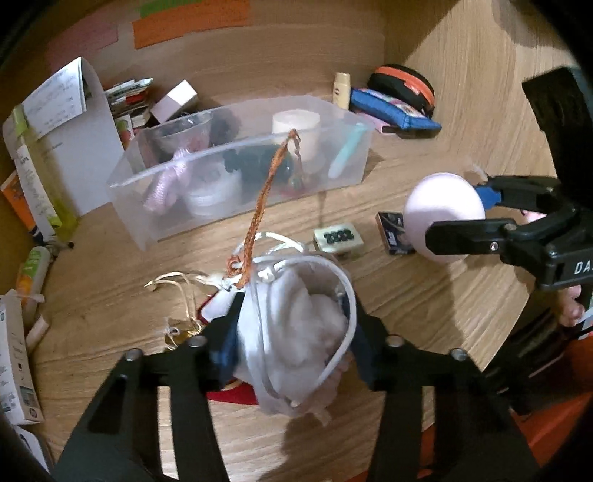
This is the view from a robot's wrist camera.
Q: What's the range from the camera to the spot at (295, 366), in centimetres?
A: 8.0cm
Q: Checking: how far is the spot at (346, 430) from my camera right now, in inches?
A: 3.6in
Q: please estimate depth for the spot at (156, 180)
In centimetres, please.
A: 15.0cm
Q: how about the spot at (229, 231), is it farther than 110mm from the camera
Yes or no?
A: yes
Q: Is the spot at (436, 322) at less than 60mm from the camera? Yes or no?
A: no
